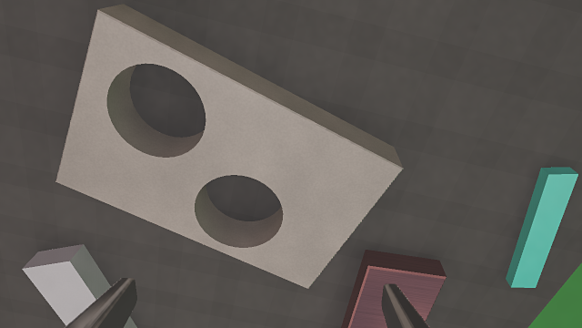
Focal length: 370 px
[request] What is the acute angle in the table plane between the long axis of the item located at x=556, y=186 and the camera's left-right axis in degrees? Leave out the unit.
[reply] 88
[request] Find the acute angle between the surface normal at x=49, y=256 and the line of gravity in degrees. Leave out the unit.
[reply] 90
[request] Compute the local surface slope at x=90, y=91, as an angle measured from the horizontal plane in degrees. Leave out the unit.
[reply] 0
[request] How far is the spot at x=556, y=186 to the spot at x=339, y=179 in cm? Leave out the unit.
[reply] 9.0
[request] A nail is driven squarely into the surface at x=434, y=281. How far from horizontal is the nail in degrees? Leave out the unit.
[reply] 88
